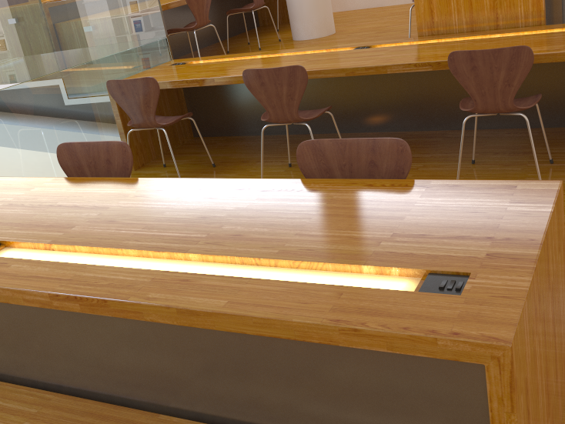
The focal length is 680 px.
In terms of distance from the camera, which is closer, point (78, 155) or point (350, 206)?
point (350, 206)

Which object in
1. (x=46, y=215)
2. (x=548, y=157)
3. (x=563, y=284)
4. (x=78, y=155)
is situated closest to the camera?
(x=563, y=284)

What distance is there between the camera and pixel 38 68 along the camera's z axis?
5.66 m

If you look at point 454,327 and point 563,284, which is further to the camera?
point 563,284

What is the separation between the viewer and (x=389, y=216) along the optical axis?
1749 millimetres

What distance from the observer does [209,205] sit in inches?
81.3

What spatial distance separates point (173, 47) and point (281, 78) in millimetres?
3537

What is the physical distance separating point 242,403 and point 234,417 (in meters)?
0.06

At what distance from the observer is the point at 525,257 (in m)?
1.43

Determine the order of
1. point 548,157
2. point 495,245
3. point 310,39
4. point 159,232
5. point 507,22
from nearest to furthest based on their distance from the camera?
point 495,245, point 159,232, point 548,157, point 507,22, point 310,39

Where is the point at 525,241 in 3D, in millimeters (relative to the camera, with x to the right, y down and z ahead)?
(536, 65, 1492)

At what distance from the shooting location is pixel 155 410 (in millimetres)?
1716

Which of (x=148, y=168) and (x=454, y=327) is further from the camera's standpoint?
(x=148, y=168)

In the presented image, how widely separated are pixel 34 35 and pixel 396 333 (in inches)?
201

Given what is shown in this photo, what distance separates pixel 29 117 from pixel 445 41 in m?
2.51

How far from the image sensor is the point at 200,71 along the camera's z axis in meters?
4.41

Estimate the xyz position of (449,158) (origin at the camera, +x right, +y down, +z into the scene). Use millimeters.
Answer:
(952, -306, 3841)

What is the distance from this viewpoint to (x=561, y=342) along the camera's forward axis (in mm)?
1785

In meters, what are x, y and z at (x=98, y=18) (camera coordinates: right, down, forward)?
(-1.41, -1.48, 5.24)

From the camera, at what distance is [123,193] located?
2.32 meters

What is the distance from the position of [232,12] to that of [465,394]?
5783 millimetres

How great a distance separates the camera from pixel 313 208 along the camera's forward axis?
1888 millimetres

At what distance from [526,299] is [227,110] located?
3.96 meters
